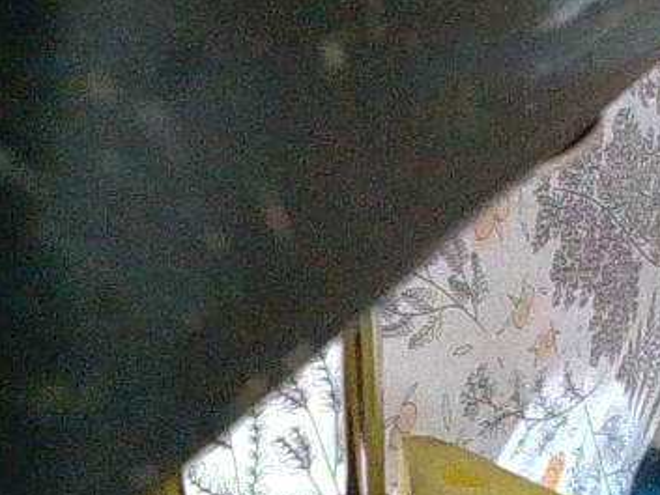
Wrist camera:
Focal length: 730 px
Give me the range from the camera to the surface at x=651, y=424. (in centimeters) Approx. 41.1 cm.
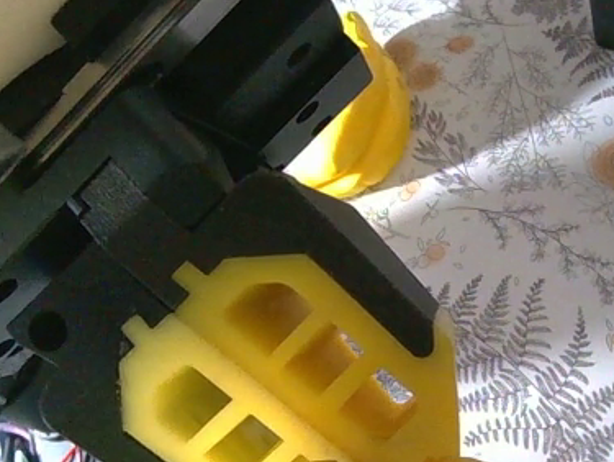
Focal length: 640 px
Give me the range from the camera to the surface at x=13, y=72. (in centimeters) Approx. 9.8 cm.
